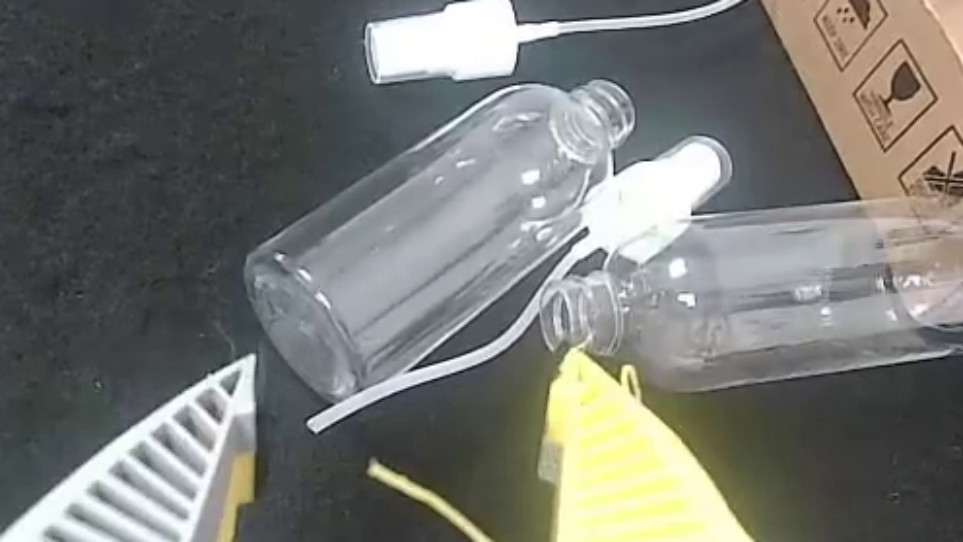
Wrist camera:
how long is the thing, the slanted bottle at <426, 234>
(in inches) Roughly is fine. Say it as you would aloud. Four inches
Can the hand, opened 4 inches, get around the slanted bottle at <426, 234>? Yes
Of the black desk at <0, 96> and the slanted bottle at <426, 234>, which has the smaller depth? The slanted bottle
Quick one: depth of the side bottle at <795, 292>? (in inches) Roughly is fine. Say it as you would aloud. Eight inches
